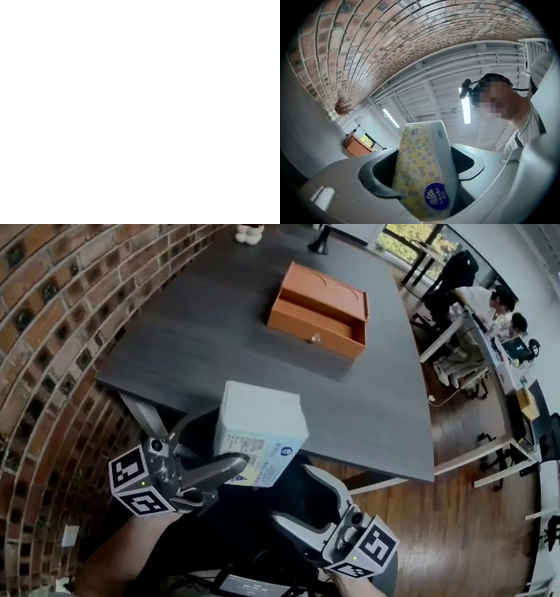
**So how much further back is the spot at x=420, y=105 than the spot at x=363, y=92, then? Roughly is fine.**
110 centimetres

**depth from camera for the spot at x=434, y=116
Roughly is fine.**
237 centimetres

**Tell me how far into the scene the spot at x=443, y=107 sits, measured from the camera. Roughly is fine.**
204 centimetres

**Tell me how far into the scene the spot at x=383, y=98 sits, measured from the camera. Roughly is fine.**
218 centimetres

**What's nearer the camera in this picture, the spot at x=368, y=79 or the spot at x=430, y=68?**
the spot at x=368, y=79

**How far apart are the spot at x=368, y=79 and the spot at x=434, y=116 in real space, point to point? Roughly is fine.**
214 centimetres

